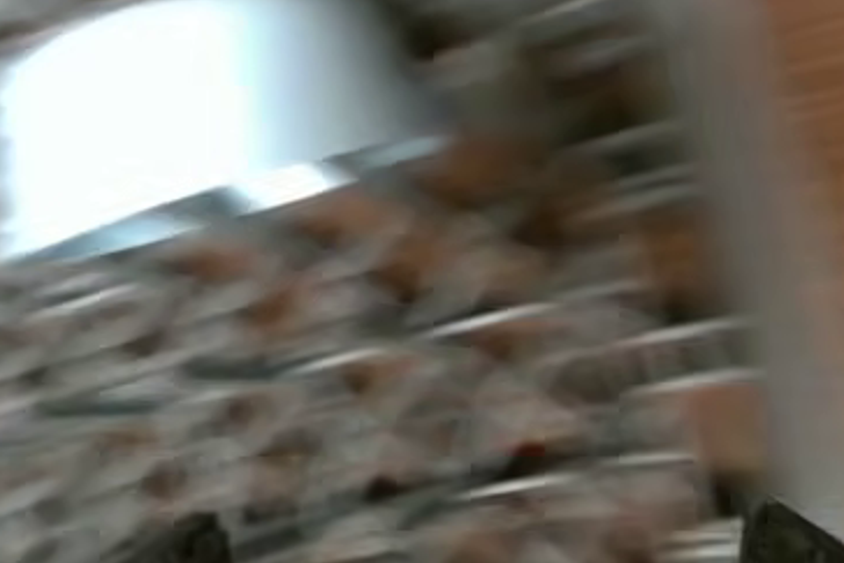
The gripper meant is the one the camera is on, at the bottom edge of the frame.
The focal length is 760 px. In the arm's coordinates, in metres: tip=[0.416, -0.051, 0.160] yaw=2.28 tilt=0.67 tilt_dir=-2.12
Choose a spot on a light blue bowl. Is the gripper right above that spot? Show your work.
Light blue bowl: at (195, 105)
Going straight down, the gripper lands at: (585, 466)
Error right in the picture ~ -0.098 m
Error up in the picture ~ 0.100 m
Picture right, in the arm's axes = (cos(yaw), sin(yaw)) = (cos(2.28), sin(2.28)) = (-0.651, 0.759)
Picture up, in the arm's axes = (-sin(yaw), cos(yaw)) = (-0.759, -0.651)
Move = error right * picture right + error up * picture up = -0.098 * (-0.651, 0.759) + 0.100 * (-0.759, -0.651) = (-0.012, -0.139) m
Target = tip + move = (0.416, -0.051) + (-0.012, -0.139) = (0.404, -0.190) m
Distance to move = sqrt((-0.012)**2 + (-0.139)**2) = 0.140 m
Lined up (within 0.02 m)? 0.140 >= 0.02, so no
